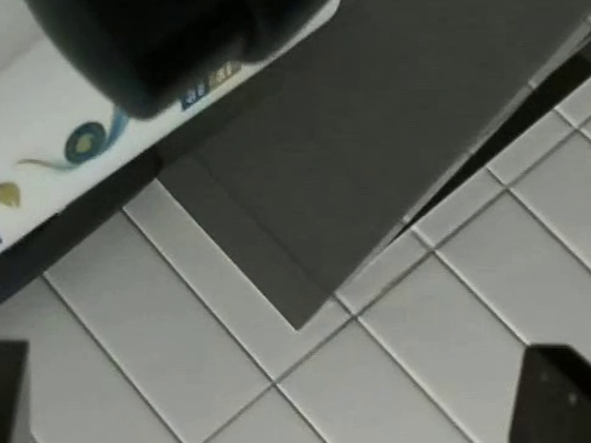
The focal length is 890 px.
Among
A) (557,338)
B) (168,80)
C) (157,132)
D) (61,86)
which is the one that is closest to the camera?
(168,80)

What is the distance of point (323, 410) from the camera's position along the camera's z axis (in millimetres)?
630

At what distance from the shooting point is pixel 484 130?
33.3cm

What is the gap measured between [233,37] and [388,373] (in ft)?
1.717

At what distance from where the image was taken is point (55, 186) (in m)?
0.291

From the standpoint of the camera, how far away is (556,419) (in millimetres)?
157

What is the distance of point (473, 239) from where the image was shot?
703 mm

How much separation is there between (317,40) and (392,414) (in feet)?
1.123

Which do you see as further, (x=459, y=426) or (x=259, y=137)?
(x=459, y=426)

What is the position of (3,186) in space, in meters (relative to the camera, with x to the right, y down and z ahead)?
(-0.092, -0.012, 0.273)

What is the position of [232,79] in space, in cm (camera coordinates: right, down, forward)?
(-2.4, -5.2, 33.3)

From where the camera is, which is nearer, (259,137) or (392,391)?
(259,137)

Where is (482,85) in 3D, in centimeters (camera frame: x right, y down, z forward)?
(5.9, -4.4, 31.4)

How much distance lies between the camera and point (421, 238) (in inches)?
27.32

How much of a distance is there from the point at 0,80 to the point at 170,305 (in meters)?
0.390

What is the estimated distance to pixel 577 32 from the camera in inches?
10.72

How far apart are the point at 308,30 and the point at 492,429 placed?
1.247 feet

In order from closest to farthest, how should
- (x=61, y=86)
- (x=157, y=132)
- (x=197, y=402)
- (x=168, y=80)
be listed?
(x=168, y=80) → (x=61, y=86) → (x=157, y=132) → (x=197, y=402)

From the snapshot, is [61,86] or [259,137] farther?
[259,137]

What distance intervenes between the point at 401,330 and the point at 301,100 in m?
0.293

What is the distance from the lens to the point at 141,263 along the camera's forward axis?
647 mm

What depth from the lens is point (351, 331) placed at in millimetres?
653

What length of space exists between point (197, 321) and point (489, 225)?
0.762ft
